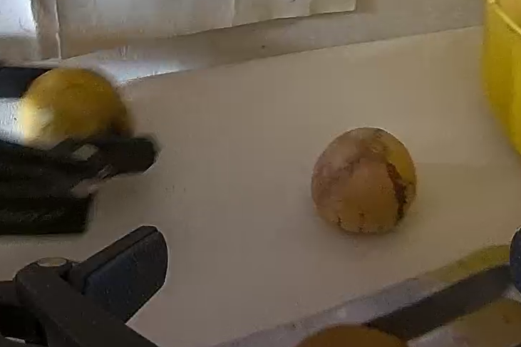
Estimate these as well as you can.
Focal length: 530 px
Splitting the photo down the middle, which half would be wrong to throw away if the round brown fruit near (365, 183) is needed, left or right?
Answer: right
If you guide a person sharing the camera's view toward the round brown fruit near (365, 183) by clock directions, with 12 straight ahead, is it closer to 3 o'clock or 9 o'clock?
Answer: 3 o'clock
